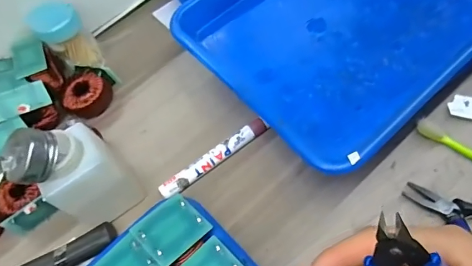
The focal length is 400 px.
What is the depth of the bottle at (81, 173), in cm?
33.2
